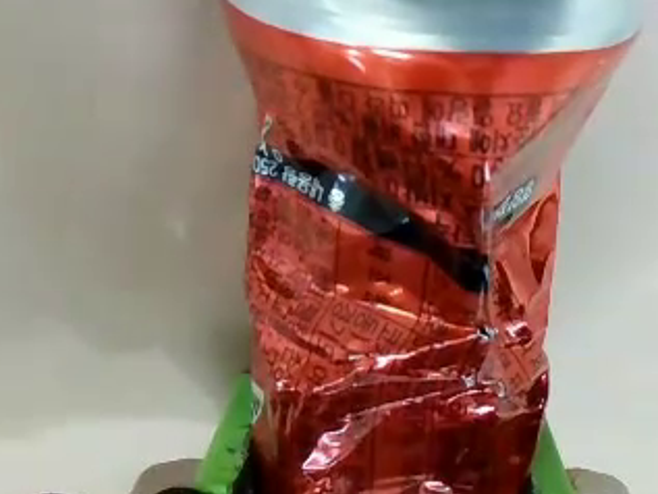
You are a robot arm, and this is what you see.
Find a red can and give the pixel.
column 405, row 331

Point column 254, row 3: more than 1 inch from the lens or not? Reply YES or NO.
YES

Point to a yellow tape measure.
not found

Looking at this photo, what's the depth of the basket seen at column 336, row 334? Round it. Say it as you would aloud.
not in frame

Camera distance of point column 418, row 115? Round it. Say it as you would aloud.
three inches

